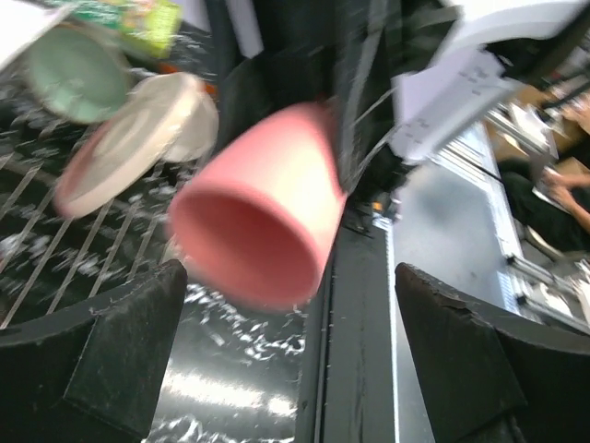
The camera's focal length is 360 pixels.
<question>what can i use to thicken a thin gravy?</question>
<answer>a cornstarch and water slurry</answer>
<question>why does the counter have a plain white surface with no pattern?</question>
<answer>it doesn't, it's dark with white patterning</answer>
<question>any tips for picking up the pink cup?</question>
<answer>grip it gently by the sides</answer>
<question>Do you think the pale green bowl at pixel (78, 70) or point (92, 356) is closer to the camera?</question>
<answer>point (92, 356)</answer>
<question>In this image, is the point at pixel (129, 148) over 150 millimetres away from the camera? True or false?</question>
<answer>True.</answer>
<question>From where the camera is, is point (117, 143) the more distant one compared to point (240, 23)? True or false?</question>
<answer>True.</answer>
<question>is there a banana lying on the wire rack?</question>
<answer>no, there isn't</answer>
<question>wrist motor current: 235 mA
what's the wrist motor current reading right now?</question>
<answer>235 mA</answer>
